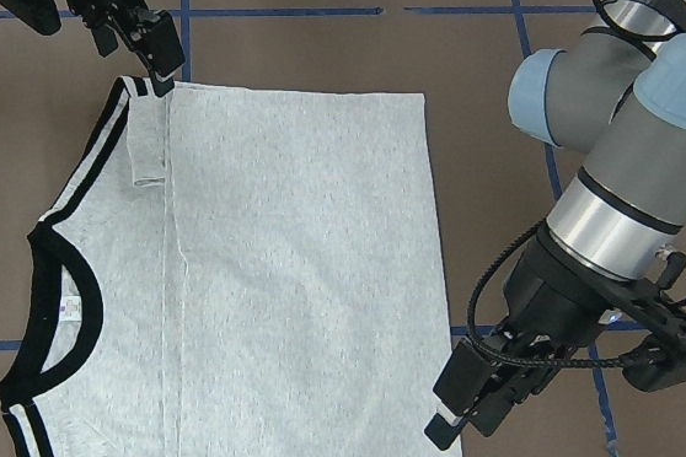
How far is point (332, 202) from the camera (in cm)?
89.1
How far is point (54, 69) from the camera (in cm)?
96.2
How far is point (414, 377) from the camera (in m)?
0.824
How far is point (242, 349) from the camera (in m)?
0.824
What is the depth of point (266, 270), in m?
0.860
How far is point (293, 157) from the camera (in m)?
0.911
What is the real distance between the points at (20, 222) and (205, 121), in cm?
22.4
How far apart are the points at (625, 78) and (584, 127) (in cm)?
4.7
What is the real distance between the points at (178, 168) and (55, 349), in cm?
22.6
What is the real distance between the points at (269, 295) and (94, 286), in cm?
17.6
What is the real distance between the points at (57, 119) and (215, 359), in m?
0.322
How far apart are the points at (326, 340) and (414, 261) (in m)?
0.125
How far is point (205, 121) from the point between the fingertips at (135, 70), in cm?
9.7
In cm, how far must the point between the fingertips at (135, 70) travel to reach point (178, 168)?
11.1
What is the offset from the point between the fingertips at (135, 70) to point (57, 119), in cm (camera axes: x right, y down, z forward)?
-9.4, 4.3, 6.1
